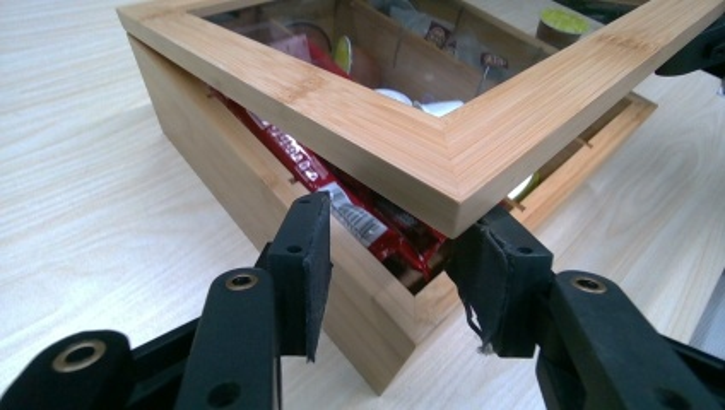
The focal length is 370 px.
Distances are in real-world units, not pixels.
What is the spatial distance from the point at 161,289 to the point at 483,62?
0.25 meters

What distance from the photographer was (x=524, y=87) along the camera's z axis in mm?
109

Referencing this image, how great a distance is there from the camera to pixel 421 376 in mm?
183

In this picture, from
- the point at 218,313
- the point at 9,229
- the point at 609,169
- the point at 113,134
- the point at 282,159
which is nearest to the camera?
the point at 218,313

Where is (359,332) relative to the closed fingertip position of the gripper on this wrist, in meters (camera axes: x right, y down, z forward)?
(-0.011, 0.045, 0.038)

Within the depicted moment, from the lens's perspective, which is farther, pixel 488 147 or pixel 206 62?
pixel 206 62

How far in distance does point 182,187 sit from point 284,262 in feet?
0.64

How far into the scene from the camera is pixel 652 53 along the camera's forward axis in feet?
0.46

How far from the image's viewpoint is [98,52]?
0.32 m

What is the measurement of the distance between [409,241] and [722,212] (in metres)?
0.28

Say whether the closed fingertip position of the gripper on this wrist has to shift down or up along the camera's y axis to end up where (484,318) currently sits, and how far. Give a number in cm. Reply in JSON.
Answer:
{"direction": "down", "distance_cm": 1.8}

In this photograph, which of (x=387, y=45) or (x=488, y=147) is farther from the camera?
(x=387, y=45)

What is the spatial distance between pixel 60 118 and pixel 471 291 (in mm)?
310

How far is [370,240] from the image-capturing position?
15.5 centimetres

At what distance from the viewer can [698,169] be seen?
313 millimetres

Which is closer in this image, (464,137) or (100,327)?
(464,137)

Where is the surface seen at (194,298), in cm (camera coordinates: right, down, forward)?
(-8.8, 4.9, 19.4)

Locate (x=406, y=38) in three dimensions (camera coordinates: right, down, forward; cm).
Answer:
(3.0, -11.4, 25.3)

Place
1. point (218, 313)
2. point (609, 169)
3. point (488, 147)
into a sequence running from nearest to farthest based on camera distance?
point (218, 313), point (488, 147), point (609, 169)

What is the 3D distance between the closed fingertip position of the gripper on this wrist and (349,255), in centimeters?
2.8

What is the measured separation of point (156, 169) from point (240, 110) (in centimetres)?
10.2

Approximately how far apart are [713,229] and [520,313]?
29.9 cm

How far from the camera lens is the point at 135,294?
0.628 feet

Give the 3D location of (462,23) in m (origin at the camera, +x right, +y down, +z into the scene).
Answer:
(0.077, -0.141, 0.286)

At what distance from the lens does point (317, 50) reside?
0.22 metres

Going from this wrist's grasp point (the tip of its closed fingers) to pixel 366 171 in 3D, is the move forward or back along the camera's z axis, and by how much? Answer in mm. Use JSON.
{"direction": "back", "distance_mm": 23}

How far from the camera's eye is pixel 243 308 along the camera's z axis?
0.06 metres
